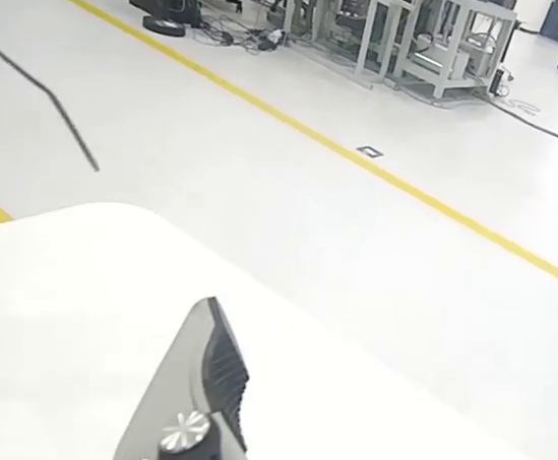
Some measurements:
**which is deeper the point at (409,64) or the point at (10,208)**
the point at (409,64)

**How far off is the point at (252,344) from whoever took this picture? Give it in metres.**
about 0.43 m

**distance from camera to the point at (510,259)? Give it in metres.**
about 1.89 m

**Which would the camera see as farther away: the point at (225,108) or the point at (105,143)?**
the point at (225,108)

**Please report the distance between the lens and the point at (105,100). Give it in metres.**
about 2.52 m

**Taking depth into account, what's the distance between the point at (105,100) and the point at (409,64)? Give it in metres.**
about 2.40 m

